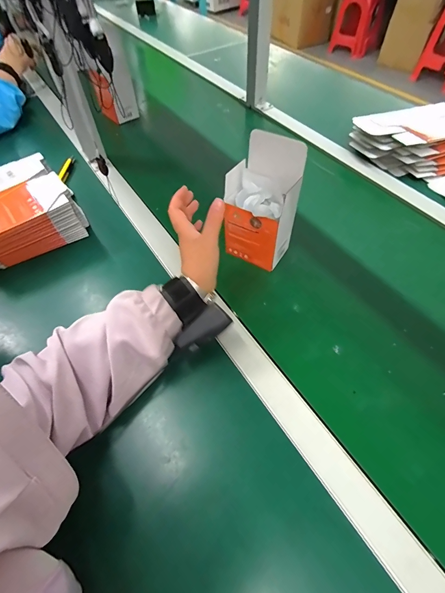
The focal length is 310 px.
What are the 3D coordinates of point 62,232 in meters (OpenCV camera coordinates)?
(-0.265, -0.106, 0.509)

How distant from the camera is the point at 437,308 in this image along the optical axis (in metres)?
0.480

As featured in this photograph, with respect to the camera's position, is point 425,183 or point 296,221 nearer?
point 296,221

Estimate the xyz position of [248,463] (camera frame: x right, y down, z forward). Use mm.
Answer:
(50, 316, 578)

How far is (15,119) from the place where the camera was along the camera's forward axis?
2.583ft

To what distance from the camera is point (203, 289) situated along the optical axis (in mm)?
386

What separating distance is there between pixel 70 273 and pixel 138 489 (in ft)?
1.112

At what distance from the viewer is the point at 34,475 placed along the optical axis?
0.196 m

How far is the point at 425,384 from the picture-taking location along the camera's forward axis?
0.378 meters

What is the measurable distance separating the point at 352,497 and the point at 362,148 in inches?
24.99

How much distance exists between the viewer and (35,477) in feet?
0.643

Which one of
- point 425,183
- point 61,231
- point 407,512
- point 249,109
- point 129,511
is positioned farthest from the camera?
point 249,109

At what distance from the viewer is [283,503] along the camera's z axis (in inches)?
19.85

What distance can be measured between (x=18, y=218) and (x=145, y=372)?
308mm

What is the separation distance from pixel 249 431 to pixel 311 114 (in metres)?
1.360

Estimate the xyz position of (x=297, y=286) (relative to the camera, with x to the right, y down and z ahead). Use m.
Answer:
(0.115, -0.015, 0.472)

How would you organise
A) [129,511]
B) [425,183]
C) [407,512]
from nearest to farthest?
1. [407,512]
2. [129,511]
3. [425,183]

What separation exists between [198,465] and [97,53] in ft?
2.129

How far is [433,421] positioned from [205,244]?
337 millimetres

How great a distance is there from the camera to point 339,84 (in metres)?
1.276

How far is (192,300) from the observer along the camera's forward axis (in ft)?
1.226

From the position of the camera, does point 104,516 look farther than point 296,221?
No

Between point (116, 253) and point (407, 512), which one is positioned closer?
point (407, 512)
